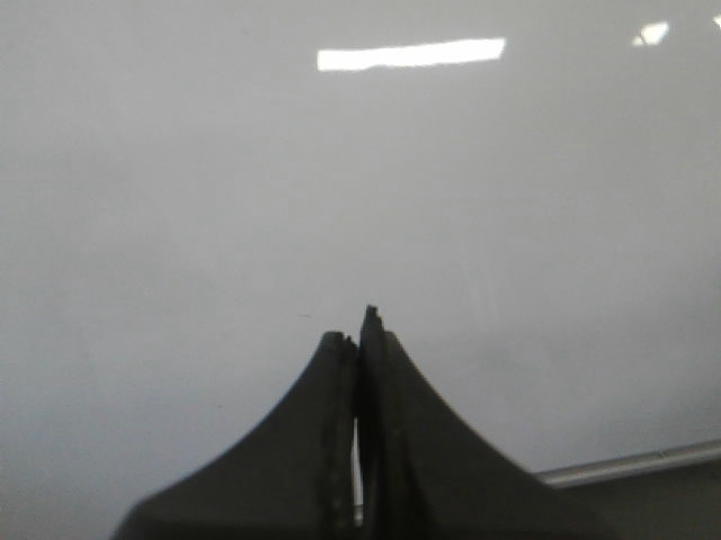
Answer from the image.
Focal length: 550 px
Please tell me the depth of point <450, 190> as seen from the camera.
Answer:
0.361 m
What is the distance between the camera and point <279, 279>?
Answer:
0.359 m
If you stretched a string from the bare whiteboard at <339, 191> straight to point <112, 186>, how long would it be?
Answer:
0.136 m
